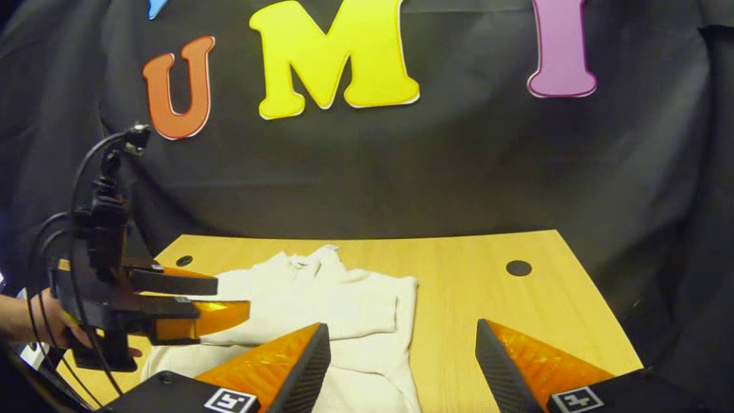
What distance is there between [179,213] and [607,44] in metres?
1.229

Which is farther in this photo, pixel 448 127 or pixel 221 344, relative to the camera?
pixel 448 127

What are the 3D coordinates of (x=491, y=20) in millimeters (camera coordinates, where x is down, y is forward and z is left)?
(-390, 422, -217)

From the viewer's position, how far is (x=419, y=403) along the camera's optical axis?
0.310 metres

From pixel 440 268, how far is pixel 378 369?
0.945 feet

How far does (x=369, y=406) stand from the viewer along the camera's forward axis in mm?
308

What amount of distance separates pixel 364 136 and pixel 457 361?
493 millimetres

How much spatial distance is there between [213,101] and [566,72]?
0.777 m

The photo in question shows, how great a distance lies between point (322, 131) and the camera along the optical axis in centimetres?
61.4

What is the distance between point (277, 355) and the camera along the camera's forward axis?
0.114m

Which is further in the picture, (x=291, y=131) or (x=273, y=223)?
(x=273, y=223)

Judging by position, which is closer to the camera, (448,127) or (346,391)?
(346,391)

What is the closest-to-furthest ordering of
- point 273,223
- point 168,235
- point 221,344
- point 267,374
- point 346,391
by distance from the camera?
point 267,374, point 346,391, point 221,344, point 273,223, point 168,235

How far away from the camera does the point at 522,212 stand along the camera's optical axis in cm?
62.6

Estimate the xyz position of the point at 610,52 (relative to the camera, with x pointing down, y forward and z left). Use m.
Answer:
(-0.343, 0.369, -0.463)

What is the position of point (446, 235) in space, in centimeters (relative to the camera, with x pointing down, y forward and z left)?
(8.1, 70.1, -18.8)

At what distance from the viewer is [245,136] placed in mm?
658

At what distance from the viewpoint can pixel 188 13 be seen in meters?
0.524

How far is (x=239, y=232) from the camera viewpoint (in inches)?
32.24

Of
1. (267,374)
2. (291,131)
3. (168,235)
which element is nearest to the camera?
(267,374)

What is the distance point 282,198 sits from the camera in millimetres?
726

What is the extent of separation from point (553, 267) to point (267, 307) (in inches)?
22.51

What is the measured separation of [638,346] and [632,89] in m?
0.794
